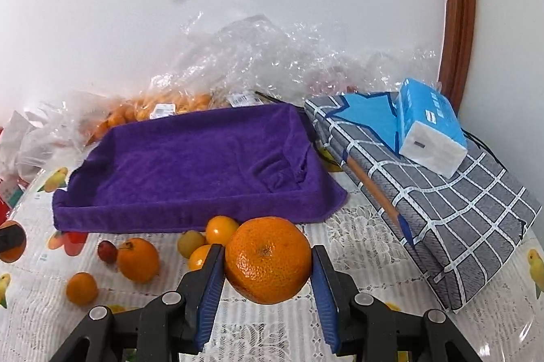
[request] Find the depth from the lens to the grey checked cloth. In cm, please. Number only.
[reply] 20.8
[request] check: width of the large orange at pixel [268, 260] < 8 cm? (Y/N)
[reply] Y
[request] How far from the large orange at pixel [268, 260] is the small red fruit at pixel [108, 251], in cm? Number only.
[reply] 21.2
